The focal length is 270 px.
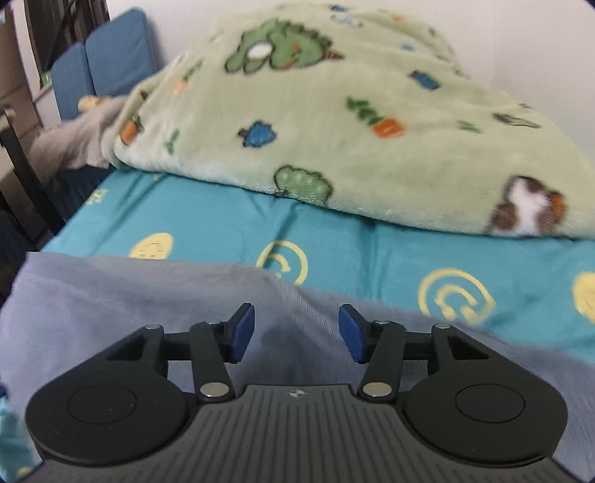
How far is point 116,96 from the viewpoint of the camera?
83.5 cm

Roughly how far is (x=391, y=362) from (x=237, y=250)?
0.230 m

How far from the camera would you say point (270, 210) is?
1.044 ft

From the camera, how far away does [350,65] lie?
1.137 feet

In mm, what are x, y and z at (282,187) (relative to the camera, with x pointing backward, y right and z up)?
(-317, -18, 63)

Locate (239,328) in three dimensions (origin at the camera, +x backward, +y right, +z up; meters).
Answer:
(-0.105, -0.023, -0.034)

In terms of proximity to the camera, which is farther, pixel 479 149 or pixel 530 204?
pixel 479 149

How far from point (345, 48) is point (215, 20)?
682 mm

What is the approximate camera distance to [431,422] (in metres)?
0.043

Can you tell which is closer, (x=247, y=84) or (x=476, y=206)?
(x=476, y=206)

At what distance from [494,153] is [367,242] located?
0.183m

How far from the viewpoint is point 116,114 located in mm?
659

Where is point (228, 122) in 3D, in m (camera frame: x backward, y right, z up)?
(-0.362, -0.100, 0.171)

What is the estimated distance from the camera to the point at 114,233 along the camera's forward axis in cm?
34.5

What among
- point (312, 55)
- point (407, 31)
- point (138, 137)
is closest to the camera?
point (312, 55)

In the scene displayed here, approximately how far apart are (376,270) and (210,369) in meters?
0.222

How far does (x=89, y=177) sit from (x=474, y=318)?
1.045 metres

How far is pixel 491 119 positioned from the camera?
0.969 feet

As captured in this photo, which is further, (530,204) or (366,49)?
(366,49)

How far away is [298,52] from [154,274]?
0.381 meters

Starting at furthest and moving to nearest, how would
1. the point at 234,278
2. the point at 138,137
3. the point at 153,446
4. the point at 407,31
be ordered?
the point at 407,31 → the point at 138,137 → the point at 234,278 → the point at 153,446

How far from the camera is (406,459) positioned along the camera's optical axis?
3.5cm

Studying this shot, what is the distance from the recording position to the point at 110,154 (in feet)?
1.486
